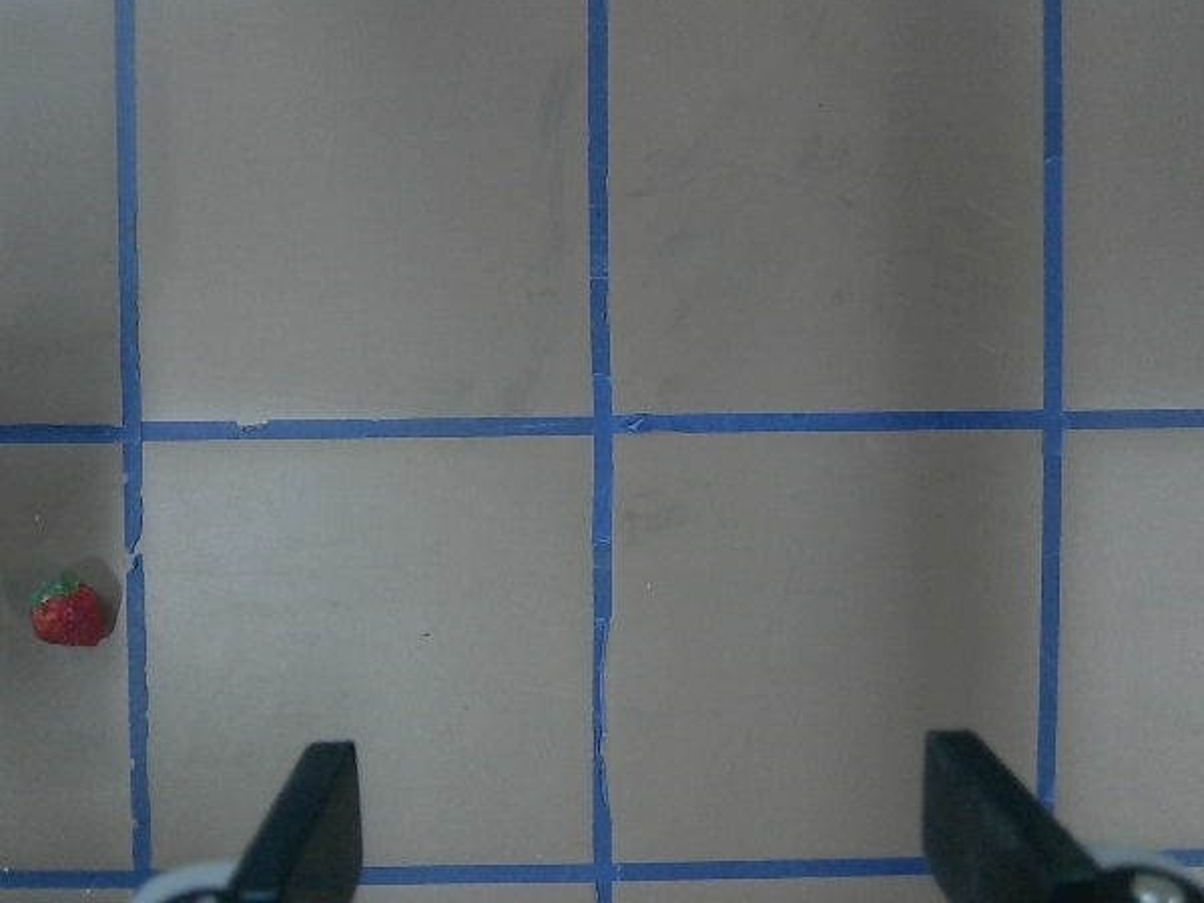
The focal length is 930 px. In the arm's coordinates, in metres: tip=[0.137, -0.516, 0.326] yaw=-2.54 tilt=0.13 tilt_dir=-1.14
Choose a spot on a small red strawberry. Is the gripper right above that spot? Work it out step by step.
Small red strawberry: pixel (69, 617)
Going straight down, the gripper lands at: (582, 551)
Error right in the picture ≈ -0.257 m
Error up in the picture ≈ -0.025 m
Picture right, in the arm's axes = (cos(yaw), sin(yaw)) = (cos(-2.54), sin(-2.54)) = (-0.824, -0.566)
Picture up, in the arm's axes = (-sin(yaw), cos(yaw)) = (0.566, -0.824)
Move = error right × picture right + error up × picture up = -0.257 × (-0.824, -0.566) + (-0.025) × (0.566, -0.824) = (0.198, 0.166) m
New position = tip + move = (0.137, -0.516) + (0.198, 0.166) = (0.335, -0.350) m
Distance to move = √(0.198² + 0.166²) = 0.258 m
Lined up (within 0.02 m)? 0.258 ≥ 0.02, so no
